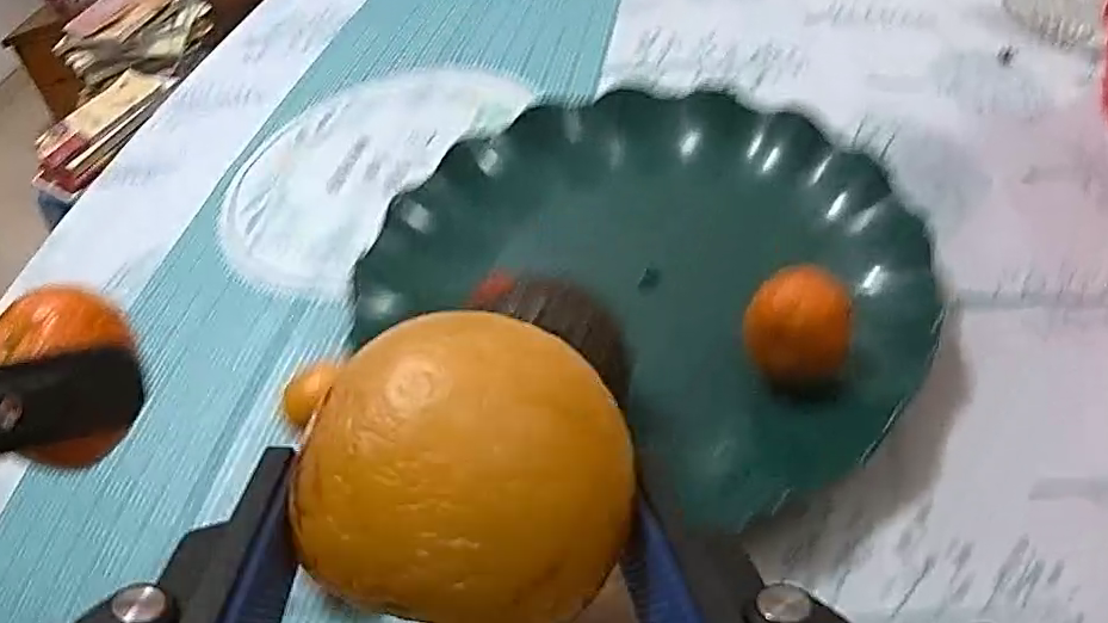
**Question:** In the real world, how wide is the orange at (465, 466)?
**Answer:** 2.0 in, roughly.

